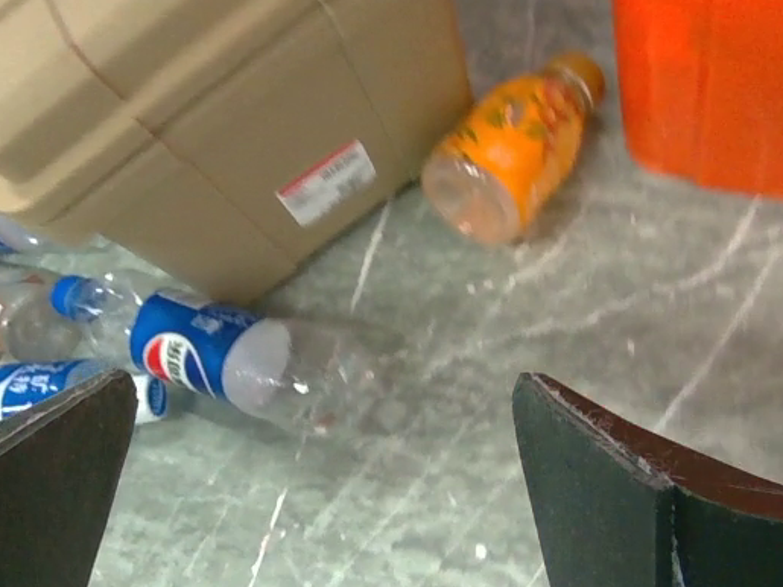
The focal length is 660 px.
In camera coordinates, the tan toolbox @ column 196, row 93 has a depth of 26.9 cm.
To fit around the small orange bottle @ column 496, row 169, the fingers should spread 6.1 cm.
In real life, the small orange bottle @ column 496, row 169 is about 12.4 cm long.
